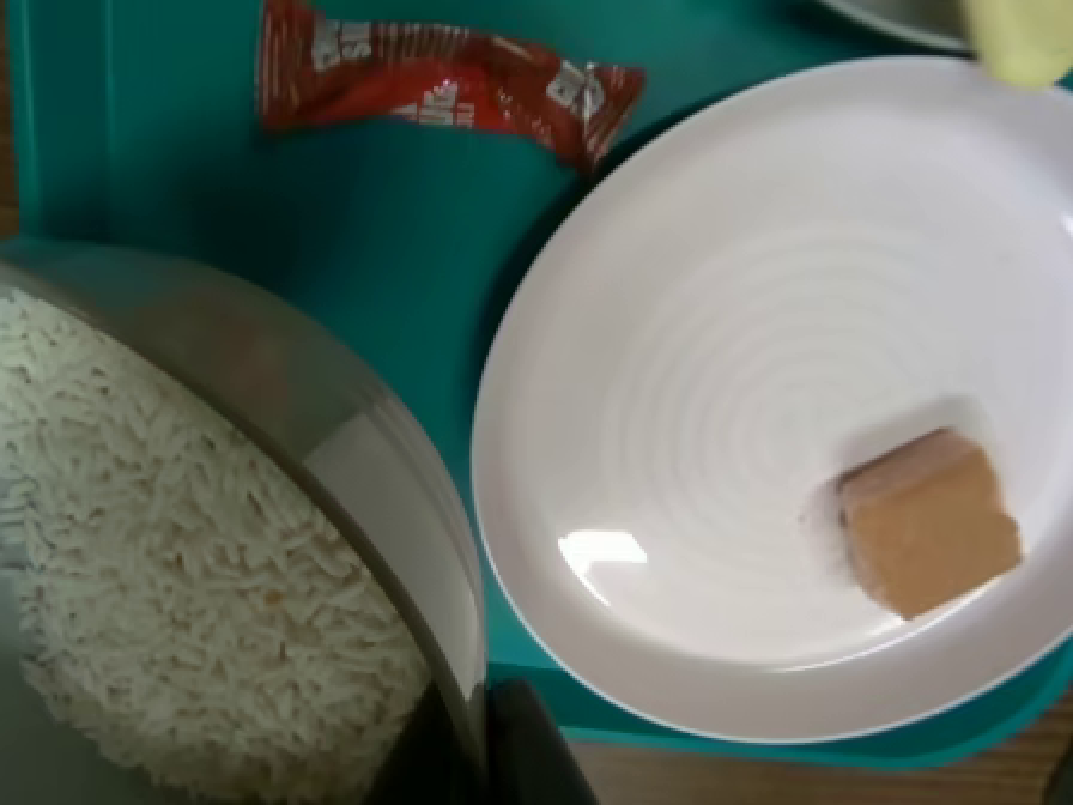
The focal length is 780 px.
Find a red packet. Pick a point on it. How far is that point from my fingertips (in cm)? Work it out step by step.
Where the fingertips would meet: at (473, 709), depth ≈ 9.5 cm
Red packet: at (343, 70), depth ≈ 16.8 cm
Forward = object depth − fingertip depth = 16.8 − 9.5 = 7.3 cm
Right of the fingertips ≈ -2.9 cm
Down from the fingertips ≈ -11.2 cm
Distance = √(forward² + right² + down²) = √(7.3² + (-2.9)² + (-11.2)²) = 13.7 cm
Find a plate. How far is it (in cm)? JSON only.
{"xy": [892, 255], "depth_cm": 19.6}
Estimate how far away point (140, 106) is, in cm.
18.7
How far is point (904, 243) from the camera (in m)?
0.195
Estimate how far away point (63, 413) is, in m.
0.110
